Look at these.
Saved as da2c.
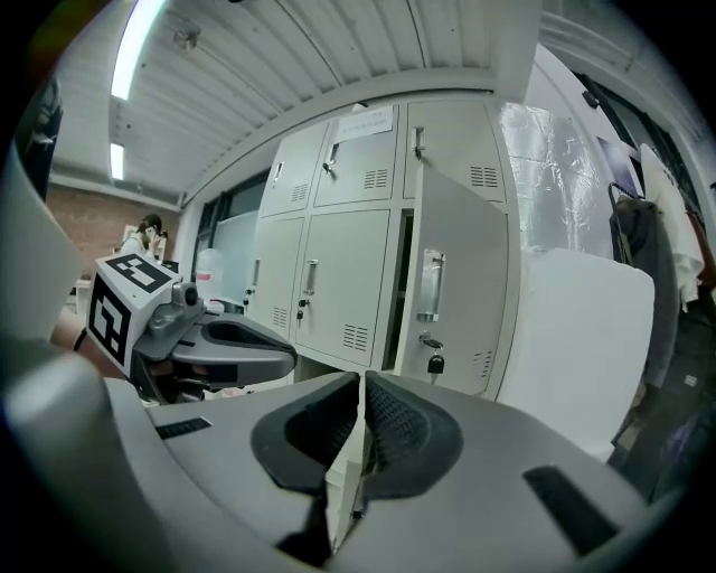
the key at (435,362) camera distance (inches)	8.3
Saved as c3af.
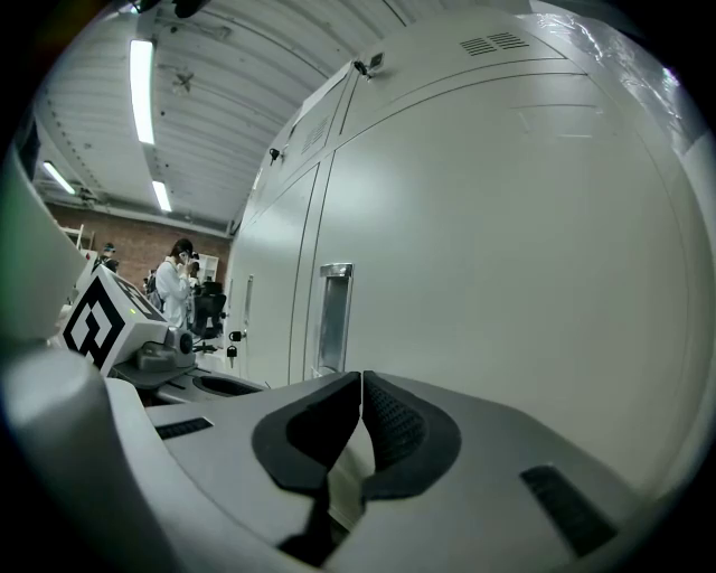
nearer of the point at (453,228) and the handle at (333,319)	point at (453,228)
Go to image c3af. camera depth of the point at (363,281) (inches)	4.8
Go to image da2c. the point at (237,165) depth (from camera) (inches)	69.8
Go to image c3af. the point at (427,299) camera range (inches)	3.5
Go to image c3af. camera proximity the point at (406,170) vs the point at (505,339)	point at (505,339)
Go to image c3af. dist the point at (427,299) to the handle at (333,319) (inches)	3.1
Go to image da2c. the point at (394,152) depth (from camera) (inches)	17.0
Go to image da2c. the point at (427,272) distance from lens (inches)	9.6
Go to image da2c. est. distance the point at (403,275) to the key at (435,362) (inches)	11.2
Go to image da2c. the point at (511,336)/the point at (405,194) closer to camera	point at (511,336)
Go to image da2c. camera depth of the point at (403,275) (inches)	18.1
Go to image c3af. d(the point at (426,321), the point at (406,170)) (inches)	4.1
